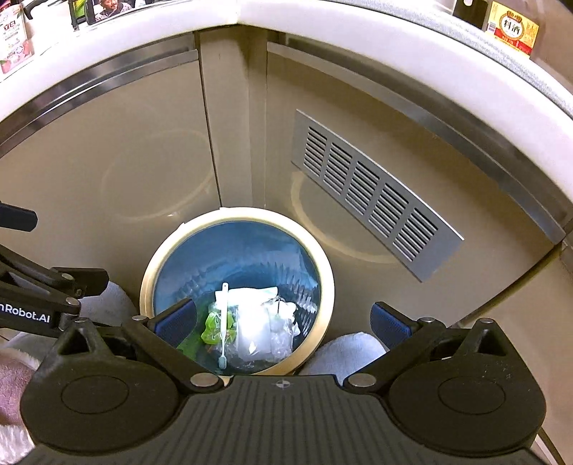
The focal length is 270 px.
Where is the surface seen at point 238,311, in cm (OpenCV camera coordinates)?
(-9.2, 14.4, 52.3)

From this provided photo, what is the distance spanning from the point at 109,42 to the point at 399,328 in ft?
1.08

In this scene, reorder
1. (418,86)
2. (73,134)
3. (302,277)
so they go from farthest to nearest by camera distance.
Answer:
1. (302,277)
2. (73,134)
3. (418,86)

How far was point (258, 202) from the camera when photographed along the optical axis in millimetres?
530

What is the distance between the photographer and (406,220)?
254 millimetres

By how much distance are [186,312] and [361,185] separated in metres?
0.23

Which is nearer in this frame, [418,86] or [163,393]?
[163,393]

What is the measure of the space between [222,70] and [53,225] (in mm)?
307

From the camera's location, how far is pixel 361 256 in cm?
35.3

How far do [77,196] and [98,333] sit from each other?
0.987ft

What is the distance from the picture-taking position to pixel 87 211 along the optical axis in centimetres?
29.5

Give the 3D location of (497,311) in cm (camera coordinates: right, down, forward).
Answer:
(19.3, 6.5, 18.1)

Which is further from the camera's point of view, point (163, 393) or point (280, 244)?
point (280, 244)

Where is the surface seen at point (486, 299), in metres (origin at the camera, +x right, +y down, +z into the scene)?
(0.190, 0.056, 0.196)

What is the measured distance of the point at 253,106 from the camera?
361 millimetres

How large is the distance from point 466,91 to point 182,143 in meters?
0.34

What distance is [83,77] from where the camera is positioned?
0.574ft

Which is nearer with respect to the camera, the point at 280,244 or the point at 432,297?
the point at 432,297

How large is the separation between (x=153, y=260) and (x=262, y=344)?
252mm

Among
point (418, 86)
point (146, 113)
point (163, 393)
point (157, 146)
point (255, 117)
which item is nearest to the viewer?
point (163, 393)

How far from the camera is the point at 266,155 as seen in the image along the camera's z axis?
415 mm

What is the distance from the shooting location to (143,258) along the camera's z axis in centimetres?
43.4

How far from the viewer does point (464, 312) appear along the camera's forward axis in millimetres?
226
